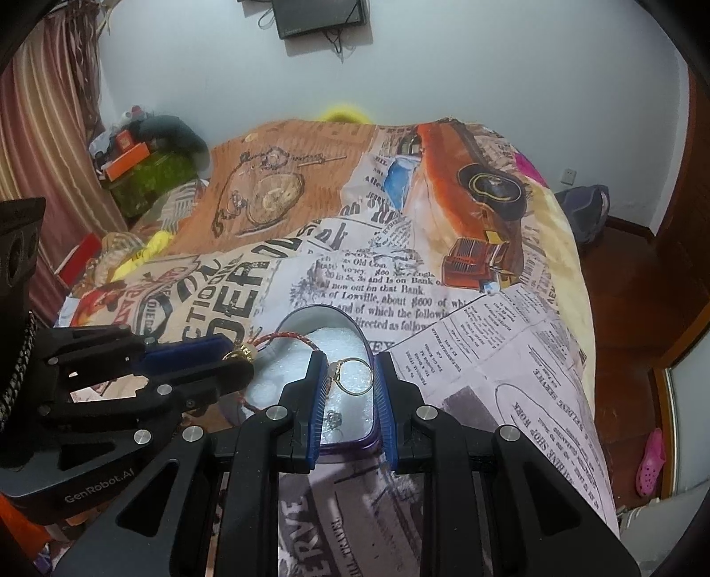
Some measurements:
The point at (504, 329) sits 17.3 cm from the camera.
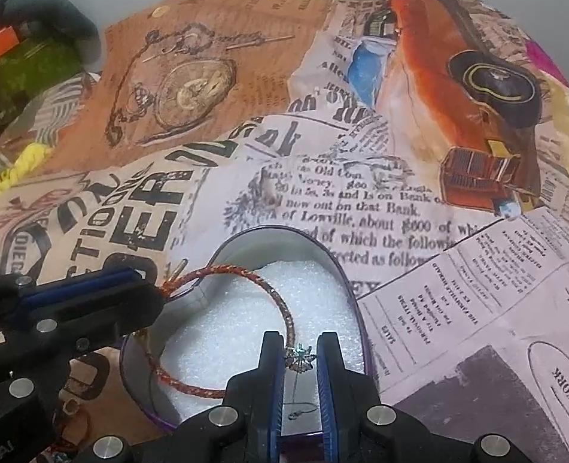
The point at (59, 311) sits 10.2 cm from the camera.
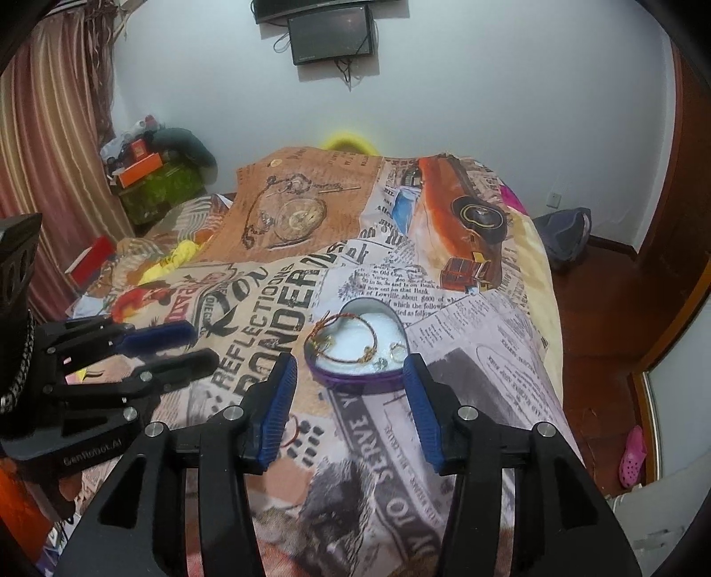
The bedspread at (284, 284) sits 34.8 cm from the camera.
